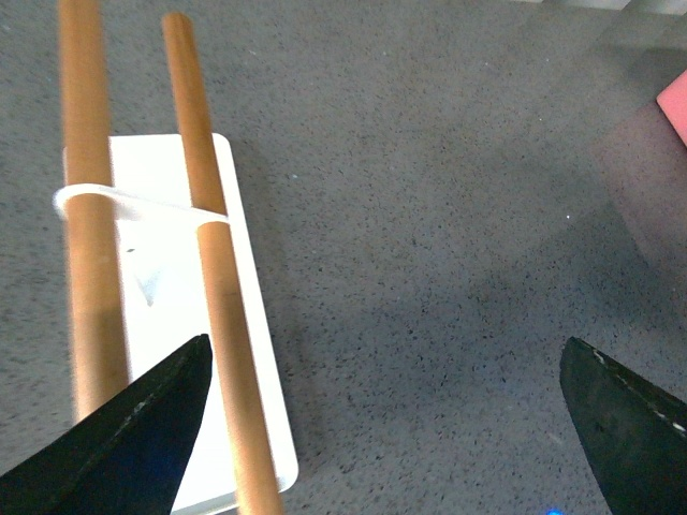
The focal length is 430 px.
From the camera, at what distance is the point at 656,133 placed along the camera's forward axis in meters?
0.512

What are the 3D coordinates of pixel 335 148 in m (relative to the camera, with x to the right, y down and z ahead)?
(-0.007, -0.095, 0.355)

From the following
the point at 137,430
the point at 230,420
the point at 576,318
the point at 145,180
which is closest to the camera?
the point at 137,430

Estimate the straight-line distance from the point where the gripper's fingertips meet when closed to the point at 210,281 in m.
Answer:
0.094

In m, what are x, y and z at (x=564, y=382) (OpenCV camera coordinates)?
(0.052, 0.028, 0.101)

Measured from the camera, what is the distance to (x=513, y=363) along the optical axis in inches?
12.56

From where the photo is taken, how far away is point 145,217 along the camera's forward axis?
156 mm

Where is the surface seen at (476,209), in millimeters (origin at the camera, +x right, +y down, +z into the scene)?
(115, -47, 372)

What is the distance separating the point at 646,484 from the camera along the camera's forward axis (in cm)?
7.6

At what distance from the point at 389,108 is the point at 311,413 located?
276mm

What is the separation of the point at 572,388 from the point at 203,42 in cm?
38.4

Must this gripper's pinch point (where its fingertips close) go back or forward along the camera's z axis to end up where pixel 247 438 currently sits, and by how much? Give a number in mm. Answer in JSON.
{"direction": "forward", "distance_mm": 44}

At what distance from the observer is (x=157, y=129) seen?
313mm

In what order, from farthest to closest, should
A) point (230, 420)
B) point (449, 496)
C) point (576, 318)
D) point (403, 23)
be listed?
point (403, 23) > point (576, 318) > point (449, 496) > point (230, 420)

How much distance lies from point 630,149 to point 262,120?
41.5cm

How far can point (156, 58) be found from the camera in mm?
341

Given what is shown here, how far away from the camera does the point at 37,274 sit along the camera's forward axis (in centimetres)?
24.9

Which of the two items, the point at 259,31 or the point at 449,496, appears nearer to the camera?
the point at 449,496

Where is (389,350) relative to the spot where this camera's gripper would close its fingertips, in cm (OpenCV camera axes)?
(2.2, 3.8, 19.2)

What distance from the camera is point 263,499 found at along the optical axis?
14.0 cm

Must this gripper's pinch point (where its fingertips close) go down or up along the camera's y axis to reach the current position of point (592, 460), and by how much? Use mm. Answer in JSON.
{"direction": "down", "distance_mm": 21}

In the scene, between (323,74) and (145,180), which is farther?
(323,74)

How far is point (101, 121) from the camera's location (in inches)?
6.03

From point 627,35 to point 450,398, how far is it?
0.610 metres

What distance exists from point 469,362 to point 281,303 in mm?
141

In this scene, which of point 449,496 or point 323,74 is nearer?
point 449,496

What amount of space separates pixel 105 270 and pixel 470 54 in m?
0.462
